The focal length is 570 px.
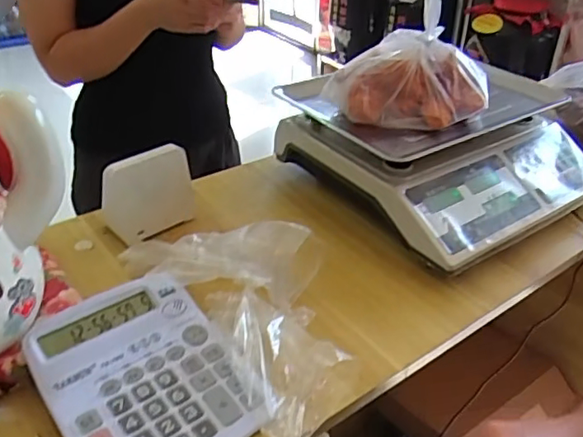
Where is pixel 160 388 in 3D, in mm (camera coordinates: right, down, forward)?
(-105, 136, 463)

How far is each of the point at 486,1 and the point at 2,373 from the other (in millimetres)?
2634

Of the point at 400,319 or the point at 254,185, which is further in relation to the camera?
the point at 254,185

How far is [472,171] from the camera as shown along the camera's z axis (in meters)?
0.658

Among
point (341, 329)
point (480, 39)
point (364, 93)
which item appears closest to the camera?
point (341, 329)

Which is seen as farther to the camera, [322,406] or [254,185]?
[254,185]

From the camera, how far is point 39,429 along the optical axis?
1.463 feet

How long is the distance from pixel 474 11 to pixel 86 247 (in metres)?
2.389

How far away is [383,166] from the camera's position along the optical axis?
0.619 metres

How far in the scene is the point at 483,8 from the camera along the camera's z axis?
255.0cm

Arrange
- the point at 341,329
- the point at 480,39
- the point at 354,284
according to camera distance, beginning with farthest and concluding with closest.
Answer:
the point at 480,39 → the point at 354,284 → the point at 341,329

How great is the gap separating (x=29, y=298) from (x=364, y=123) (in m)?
0.395

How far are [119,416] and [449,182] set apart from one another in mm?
415

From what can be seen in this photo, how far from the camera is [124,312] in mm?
509

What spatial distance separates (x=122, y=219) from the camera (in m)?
0.632

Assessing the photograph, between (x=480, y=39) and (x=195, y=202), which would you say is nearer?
(x=195, y=202)

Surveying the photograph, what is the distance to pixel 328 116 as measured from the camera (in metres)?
0.688

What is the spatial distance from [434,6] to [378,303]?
0.340 metres

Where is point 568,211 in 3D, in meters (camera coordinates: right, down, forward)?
(0.340, -0.009, 0.676)

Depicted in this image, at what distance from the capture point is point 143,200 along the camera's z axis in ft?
2.093

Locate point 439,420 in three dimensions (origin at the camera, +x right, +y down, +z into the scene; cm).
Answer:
(27.8, 38.1, 105.4)

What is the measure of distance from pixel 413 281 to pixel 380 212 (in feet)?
0.287

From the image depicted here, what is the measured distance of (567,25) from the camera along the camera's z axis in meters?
2.194
